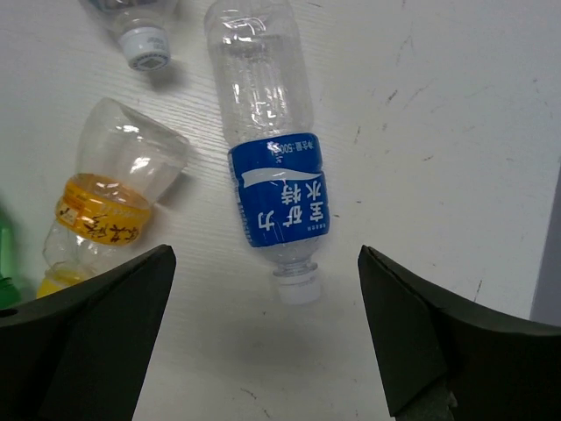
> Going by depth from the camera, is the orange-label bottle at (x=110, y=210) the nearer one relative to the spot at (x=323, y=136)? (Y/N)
Y
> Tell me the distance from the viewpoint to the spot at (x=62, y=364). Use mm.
74 mm
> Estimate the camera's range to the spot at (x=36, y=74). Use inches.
10.1 in
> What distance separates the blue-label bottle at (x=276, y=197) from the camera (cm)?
21.6 cm
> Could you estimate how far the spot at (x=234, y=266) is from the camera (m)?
0.276 m
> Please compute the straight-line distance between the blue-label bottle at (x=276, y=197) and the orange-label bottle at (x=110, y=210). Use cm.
10.4 cm
